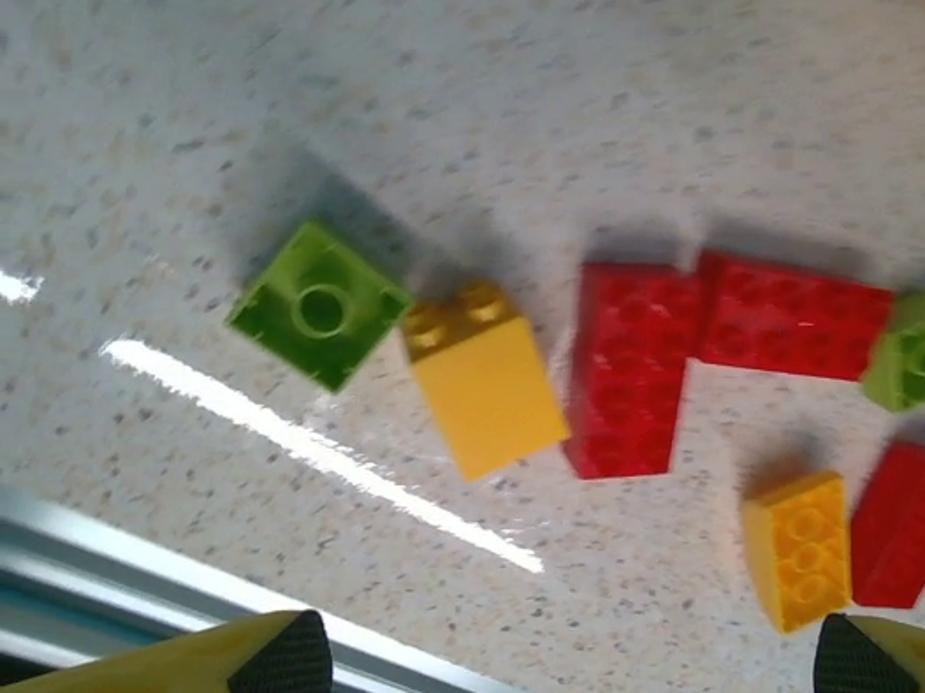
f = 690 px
What up/down adjustment of the end effector, in its own frame, centers it on the green brick @ column 322, row 308?
Up 1.6 cm
Does the direction the gripper faces take it within 1 cm of the yellow-orange lego @ column 479, row 366? (Y/N)
N
Measure the sideways offset of the green brick @ column 322, row 308 from the jaws.
Left 6.2 cm
By how much, and which way, is the red lego @ column 920, row 493 off to the side of the gripper?
Right 13.0 cm
Question for the scene: gripper goes 9.1 cm ahead in its facing direction — is the red lego @ column 920, row 493 still beyond it? (Y/N)
Y
Would moving the gripper 5 cm in its pointing direction leave it still before the yellow-orange lego @ column 479, row 366? (Y/N)
Y
